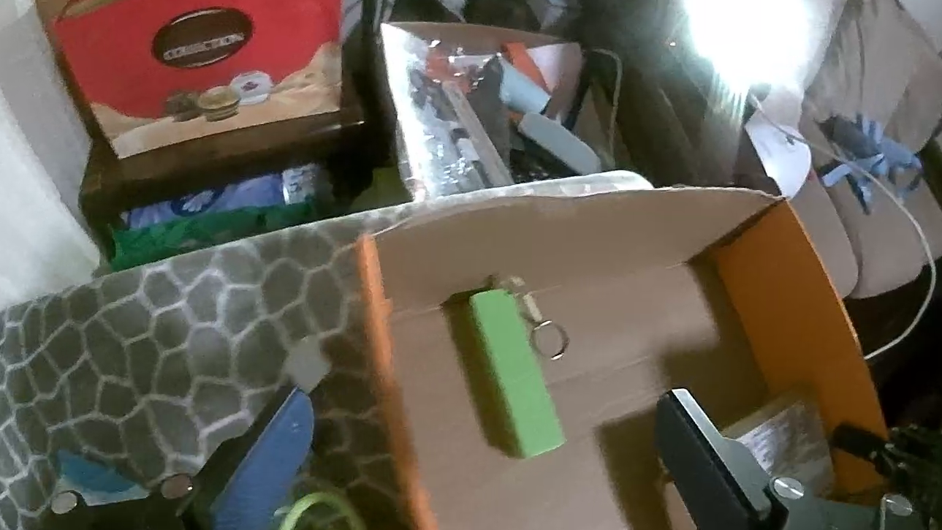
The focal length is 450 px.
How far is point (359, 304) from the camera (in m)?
0.266
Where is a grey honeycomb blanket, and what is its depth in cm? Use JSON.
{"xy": [138, 371], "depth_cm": 20.8}
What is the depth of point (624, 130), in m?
0.655
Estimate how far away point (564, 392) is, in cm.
26.8
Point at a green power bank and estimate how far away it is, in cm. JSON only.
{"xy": [503, 334], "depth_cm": 25.2}
